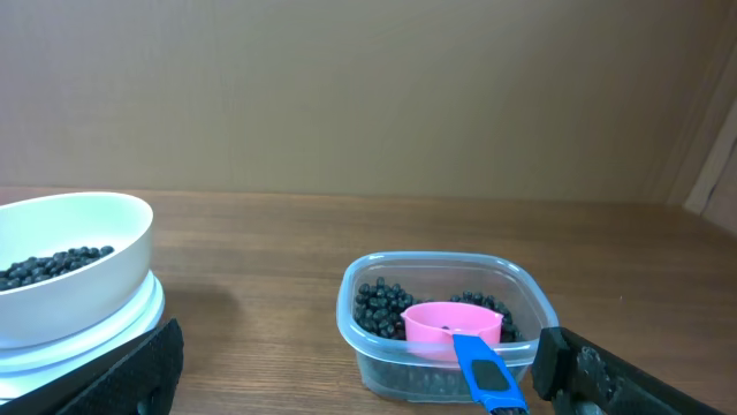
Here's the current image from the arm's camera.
Prompt: From this vantage point, how far off is the white bowl seen at column 50, row 309?
Response: 10.0 in.

Prompt: From this vantage point, how far off is the pink scoop?
Response: 12.7 in.

Prompt: For alignment with the white bowl seen at column 50, row 309, is a rightward move of the end effector required? Return a boolean.
Response: False

Prompt: What lateral offset do the fingertips have to make up to be aligned with the pink scoop?
Response: Right 2.7 in.

